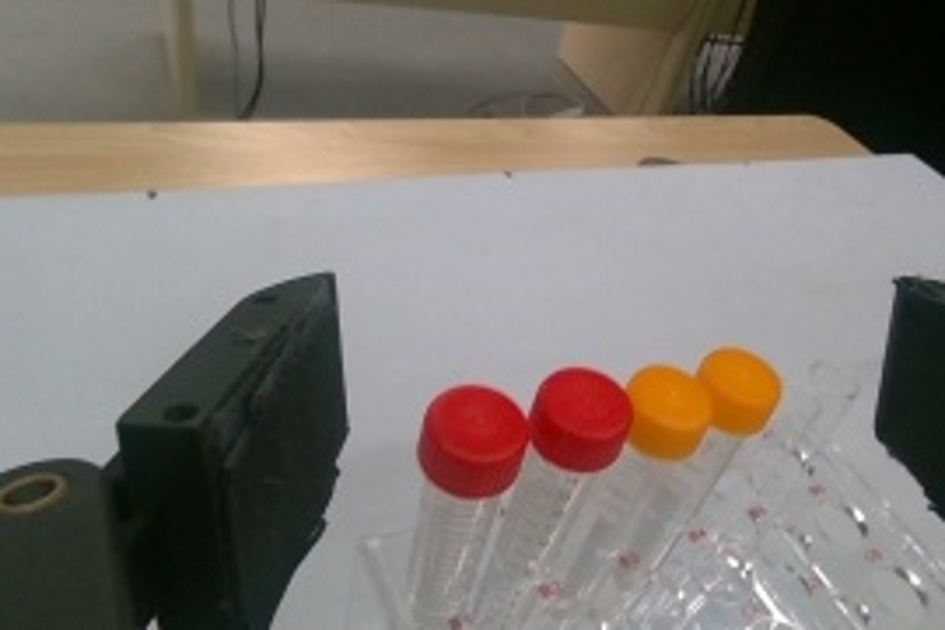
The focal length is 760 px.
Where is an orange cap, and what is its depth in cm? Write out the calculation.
Pixel: (666, 393)
Opposite edges: (667, 368), (674, 459)
Size in the image = sqrt((674 - 667)**2 + (459 - 368)**2) = 91 px
Real size ~ 2.1 cm
Depth = focal length * real size / size in the image = 760 * 2.1 / 91 = 17.5 cm
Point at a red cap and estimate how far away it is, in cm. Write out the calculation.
Pixel: (477, 432)
Opposite edges: (474, 386), (474, 498)
Size in the image = 498 - 386 = 112 px
Real size ~ 2.2 cm
Depth = focal length * real size / size in the image = 760 * 2.2 / 112 = 14.9 cm
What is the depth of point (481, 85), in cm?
221.6
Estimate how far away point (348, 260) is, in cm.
37.5
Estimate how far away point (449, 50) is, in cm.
235.4
